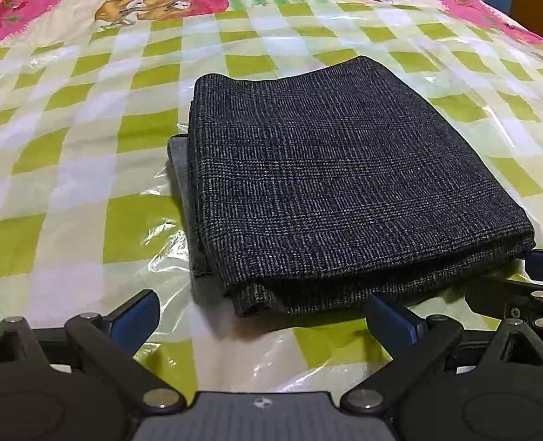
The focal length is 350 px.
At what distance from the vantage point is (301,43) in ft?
1.41

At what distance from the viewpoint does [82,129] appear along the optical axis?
0.968 ft

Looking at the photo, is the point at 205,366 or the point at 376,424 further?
the point at 205,366

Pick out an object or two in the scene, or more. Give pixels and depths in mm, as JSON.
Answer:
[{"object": "bed cover", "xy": [27, 180], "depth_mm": 251}, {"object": "pants", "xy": [343, 180], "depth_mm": 217}]

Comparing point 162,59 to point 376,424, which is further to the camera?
point 162,59

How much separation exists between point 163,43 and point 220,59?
0.419ft

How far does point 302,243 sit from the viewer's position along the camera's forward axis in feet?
0.58

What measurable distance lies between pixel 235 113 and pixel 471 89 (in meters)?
0.31

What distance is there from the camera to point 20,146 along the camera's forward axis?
0.28 metres

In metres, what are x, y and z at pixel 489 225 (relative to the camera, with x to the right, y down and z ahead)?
(0.132, 0.004, 0.181)

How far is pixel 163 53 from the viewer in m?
0.42

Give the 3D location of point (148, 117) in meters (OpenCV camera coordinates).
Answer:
(-0.115, -0.097, 0.303)

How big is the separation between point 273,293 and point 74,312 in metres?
0.12

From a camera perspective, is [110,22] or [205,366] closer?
[205,366]

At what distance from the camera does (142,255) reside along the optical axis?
208 millimetres

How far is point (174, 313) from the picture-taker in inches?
7.26

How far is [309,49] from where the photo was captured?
1.363ft

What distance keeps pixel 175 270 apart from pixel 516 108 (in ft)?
1.43
